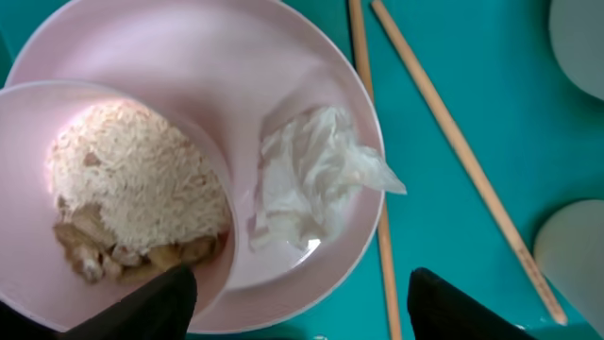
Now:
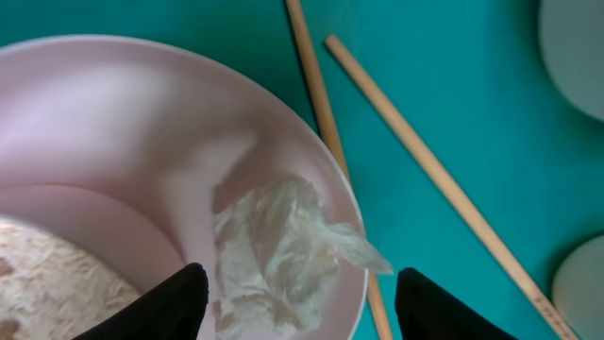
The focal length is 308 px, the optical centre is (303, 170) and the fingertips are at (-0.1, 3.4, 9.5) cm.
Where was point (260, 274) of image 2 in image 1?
[295, 190]
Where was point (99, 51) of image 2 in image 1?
out of view
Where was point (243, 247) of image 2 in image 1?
[285, 165]
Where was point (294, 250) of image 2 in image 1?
[331, 162]
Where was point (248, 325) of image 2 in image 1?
[278, 236]
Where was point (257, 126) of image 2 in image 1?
[307, 66]
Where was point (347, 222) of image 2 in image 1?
[373, 147]
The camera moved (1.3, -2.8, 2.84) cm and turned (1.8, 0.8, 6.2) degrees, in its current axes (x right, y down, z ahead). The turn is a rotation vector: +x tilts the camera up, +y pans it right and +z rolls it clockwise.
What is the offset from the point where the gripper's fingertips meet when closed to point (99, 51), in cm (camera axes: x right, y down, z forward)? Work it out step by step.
Match in image 1: out of view, so can't triangulate
Depth by eye: about 9.9 cm
Right of the camera = (x - centre x) * depth / focal length = (99 - 303) * 9.9 / 308 = -6.6 cm
Down from the camera = (y - centre y) * depth / focal length = (51 - 170) * 9.9 / 308 = -3.8 cm
From the fingertips = (right, down, depth) - fingertips = (-6.6, -3.8, 9.9) - (-0.1, 3.4, 9.5) = (-6.5, -7.2, 0.4) cm
Would closing now pinch that exact spot? no
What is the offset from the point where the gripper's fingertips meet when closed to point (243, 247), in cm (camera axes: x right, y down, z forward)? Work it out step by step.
Match in image 1: (285, 165)
Lens distortion: small
Without the rotation = (285, 165) rotated by (-1.8, -0.8, -6.2) degrees = (281, 177)
Parallax in y = 177 - 247 = -70 px
Pixels from centre = 177 - 170 = 7 px
Depth = (focal length * move down - pixels from centre * move ahead) / parallax = (308 * (-2.8) - 7 * 2.84) / (-70) = (-862.4 - 19.88) / (-70) = -882.28 / (-70) = 12.6 cm
Right of the camera = (x - centre x) * depth / focal length = (243 - 303) * 12.6 / 308 = -2.5 cm
Down from the camera = (y - centre y) * depth / focal length = (247 - 170) * 12.6 / 308 = 3.1 cm
From the fingertips = (right, down, depth) - fingertips = (-2.5, 3.1, 12.6) - (-0.1, 3.4, 9.5) = (-2.4, -0.3, 3.1) cm
Would closing now pinch that exact spot? no
